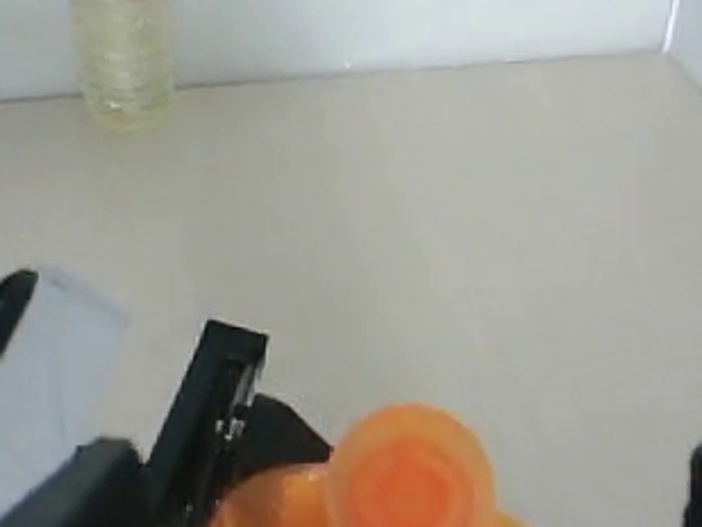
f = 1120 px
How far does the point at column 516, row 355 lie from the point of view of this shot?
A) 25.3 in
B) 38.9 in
A
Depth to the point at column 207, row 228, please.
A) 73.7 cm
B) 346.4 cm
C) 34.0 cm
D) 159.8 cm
A
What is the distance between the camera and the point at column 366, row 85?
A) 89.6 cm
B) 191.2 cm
A
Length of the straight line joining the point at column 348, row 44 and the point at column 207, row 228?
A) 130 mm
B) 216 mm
B
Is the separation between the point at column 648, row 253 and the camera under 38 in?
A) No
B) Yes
B
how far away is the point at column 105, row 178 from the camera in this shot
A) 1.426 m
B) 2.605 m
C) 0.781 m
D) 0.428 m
C
